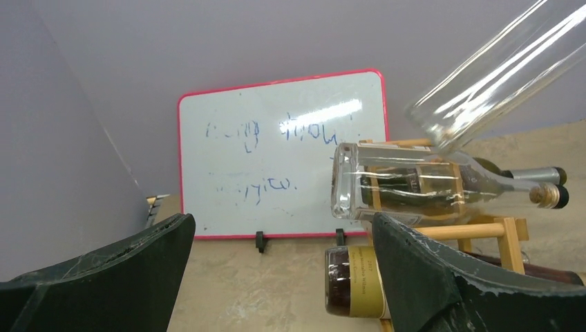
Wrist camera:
**Which way, and how far, should the hand shift sideways to be centered on the rack at 508,232 in inches? Tell me briefly.**
About 7.6 in to the right, I think.

**Lateral offset direction of the yellow label at 356,280 relative to the TCP: left or right? Tell me briefly.**
Looks like right.

**Is the yellow label at 356,280 still farther away than 2.3 in along the line the tool tip is pointing?**
no

